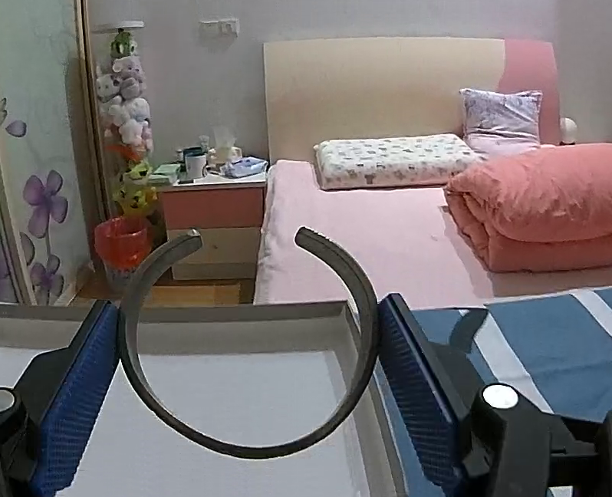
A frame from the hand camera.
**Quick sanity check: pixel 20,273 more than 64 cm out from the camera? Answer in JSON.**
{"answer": true}

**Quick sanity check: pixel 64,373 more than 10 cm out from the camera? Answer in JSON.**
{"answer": false}

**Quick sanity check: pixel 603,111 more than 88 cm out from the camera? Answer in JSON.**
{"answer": true}

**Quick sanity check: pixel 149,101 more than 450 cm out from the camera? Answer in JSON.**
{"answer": false}

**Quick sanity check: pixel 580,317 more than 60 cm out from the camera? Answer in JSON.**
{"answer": false}

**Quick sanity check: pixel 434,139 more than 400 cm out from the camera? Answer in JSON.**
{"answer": false}

